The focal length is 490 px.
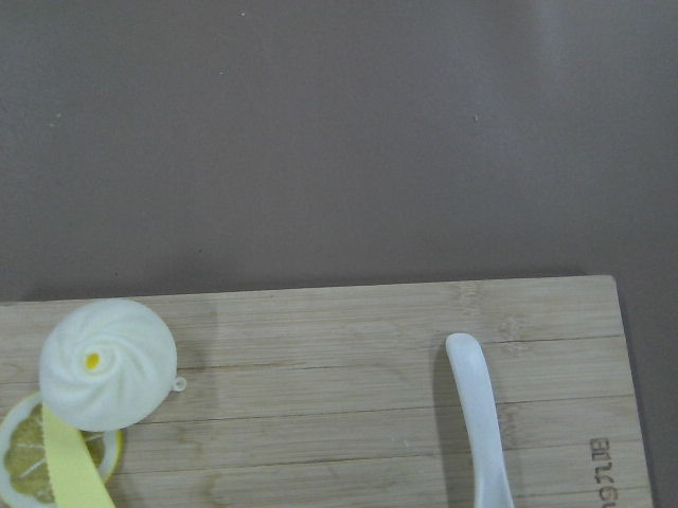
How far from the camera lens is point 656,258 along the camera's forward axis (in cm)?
29.2

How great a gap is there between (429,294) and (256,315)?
92 millimetres

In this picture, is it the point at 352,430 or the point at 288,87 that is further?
the point at 288,87

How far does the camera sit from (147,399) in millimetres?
219

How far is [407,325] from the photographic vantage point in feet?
0.855

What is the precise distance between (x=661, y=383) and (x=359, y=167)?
0.691 ft

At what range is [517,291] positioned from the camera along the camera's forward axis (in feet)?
0.882

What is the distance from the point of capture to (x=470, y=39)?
0.318 m

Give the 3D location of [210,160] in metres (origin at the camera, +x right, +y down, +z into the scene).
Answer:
(-0.076, -0.057, 0.289)

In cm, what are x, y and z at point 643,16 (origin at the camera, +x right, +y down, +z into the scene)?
(20.5, -16.2, 33.0)

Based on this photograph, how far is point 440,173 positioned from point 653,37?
0.180m

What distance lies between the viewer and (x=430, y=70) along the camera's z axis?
31.1 centimetres

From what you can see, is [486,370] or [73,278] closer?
[486,370]

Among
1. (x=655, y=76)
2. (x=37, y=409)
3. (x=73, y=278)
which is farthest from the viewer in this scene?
(x=655, y=76)

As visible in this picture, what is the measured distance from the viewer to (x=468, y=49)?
316 mm

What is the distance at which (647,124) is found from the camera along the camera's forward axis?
0.312 m

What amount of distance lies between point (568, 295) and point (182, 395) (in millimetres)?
210

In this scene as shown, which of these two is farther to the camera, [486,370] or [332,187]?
[332,187]

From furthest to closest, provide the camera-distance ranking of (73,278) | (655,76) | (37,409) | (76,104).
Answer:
(655,76) > (76,104) > (73,278) > (37,409)

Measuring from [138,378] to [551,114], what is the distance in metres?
0.279

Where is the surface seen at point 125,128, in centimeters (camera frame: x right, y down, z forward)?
(-12.6, -7.6, 29.1)

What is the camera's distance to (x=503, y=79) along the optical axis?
0.313m

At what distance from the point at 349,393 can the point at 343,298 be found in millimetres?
48
